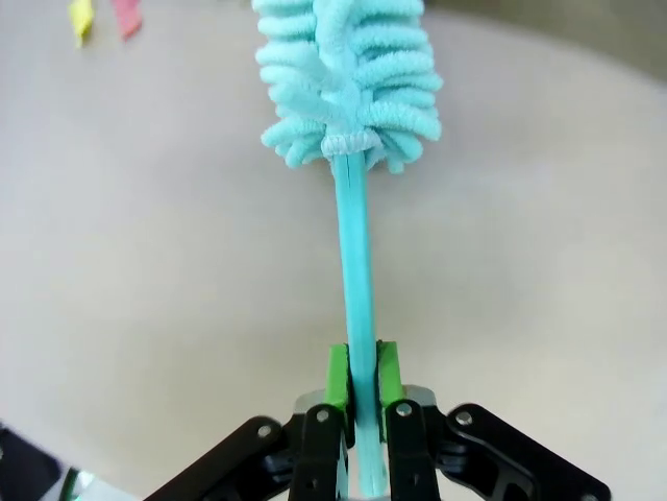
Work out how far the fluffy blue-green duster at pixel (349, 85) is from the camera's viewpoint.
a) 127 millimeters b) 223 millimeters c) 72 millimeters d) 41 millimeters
a
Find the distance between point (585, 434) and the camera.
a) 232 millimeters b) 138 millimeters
a
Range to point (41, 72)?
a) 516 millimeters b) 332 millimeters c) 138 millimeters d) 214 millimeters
d
